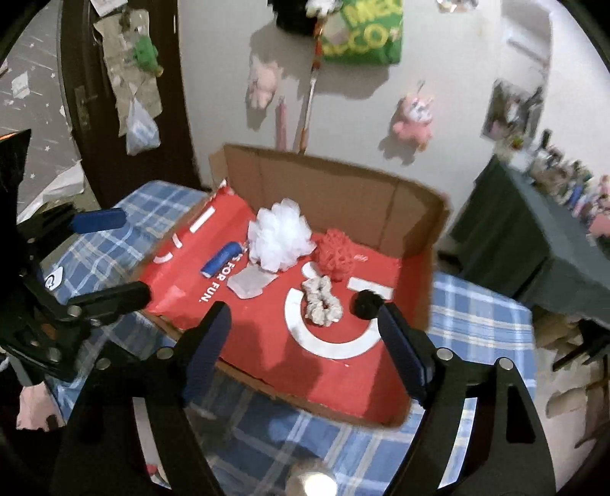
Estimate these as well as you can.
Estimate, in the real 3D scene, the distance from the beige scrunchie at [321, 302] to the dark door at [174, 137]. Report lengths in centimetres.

Approximately 158.2 centimetres

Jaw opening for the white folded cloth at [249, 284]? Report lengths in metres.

Approximately 0.050 metres

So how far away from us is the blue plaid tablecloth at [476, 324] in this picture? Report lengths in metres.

Approximately 0.277 metres

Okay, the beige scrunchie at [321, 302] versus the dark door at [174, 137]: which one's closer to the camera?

The beige scrunchie

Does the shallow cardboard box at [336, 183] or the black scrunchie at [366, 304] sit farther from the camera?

The shallow cardboard box

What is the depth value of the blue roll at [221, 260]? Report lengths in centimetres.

Approximately 34.2 centimetres

